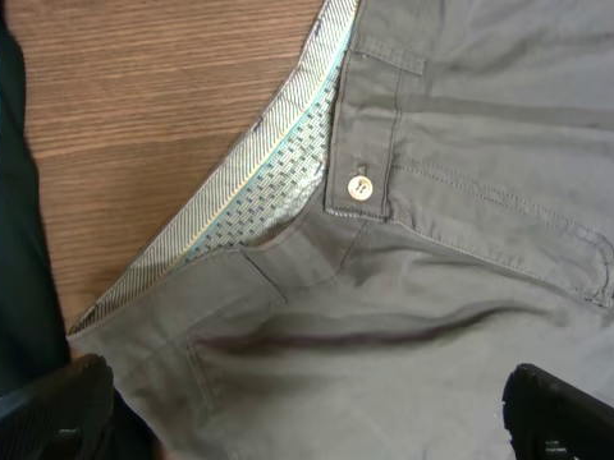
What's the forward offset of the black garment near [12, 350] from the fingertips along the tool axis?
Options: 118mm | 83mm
118mm
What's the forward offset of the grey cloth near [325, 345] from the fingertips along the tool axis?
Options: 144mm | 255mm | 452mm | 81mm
144mm
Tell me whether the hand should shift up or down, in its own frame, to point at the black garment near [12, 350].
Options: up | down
down
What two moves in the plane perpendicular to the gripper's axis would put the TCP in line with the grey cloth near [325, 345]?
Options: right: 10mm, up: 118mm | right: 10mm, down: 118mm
right: 10mm, down: 118mm
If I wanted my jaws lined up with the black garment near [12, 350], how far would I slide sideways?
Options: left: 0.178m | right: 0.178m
left: 0.178m
